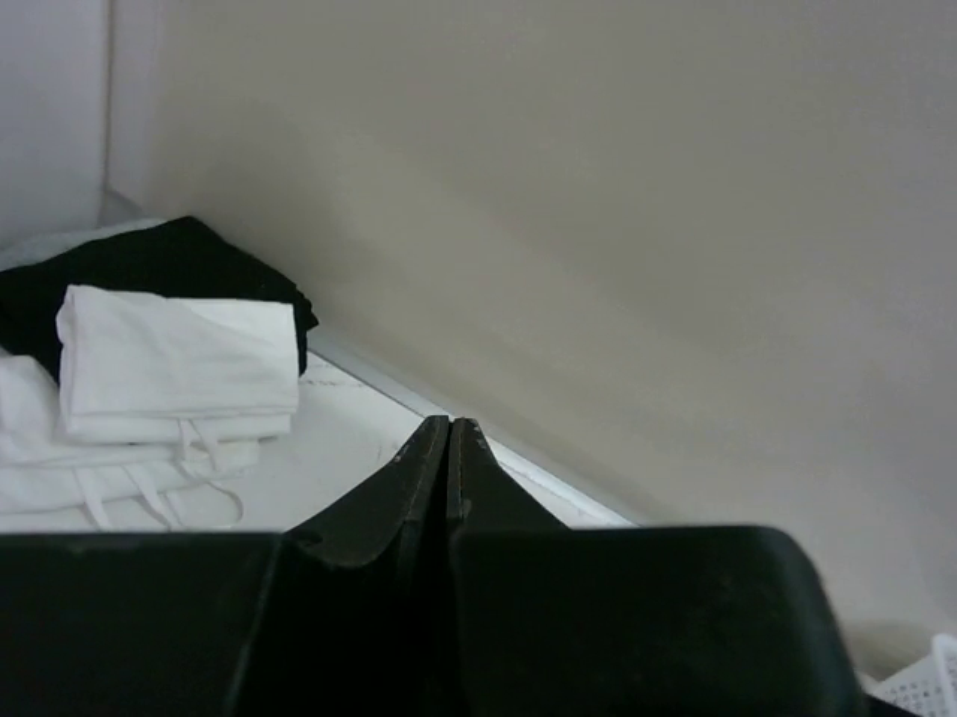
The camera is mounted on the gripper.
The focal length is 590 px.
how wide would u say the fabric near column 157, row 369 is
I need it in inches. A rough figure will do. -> The width of the fabric near column 157, row 369 is 4 inches.
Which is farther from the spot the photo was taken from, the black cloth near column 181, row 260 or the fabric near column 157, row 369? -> Seen from the camera, of the black cloth near column 181, row 260 and the fabric near column 157, row 369 the further one is the black cloth.
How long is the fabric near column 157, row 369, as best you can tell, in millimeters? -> Judging from the image, the fabric near column 157, row 369 is about 168 millimeters long.
